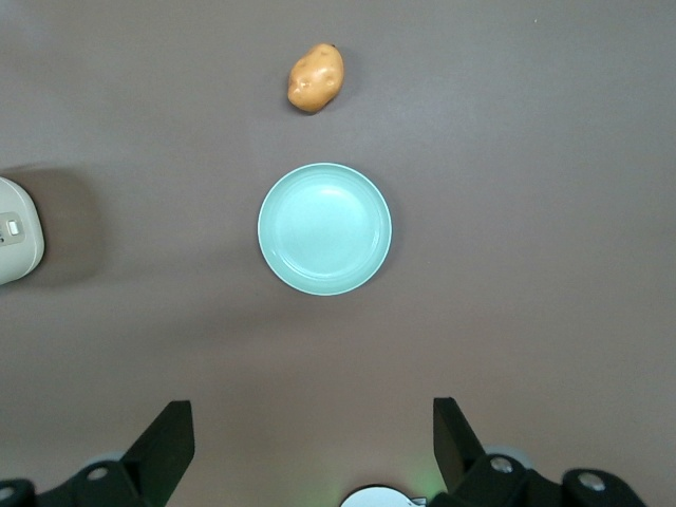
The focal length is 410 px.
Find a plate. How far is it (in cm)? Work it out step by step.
Position in the image: (324, 222)
Endpoints: (258, 229), (391, 229)
Size in the image = 391 − 258 = 133 px
Actual size ≈ 19.7 cm
Distance from the camera = focal length × actual size / size in the image = 410 × 19.7 / 133 = 60.7 cm
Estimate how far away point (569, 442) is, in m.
0.704
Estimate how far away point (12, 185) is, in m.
0.580
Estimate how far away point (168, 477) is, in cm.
12.0
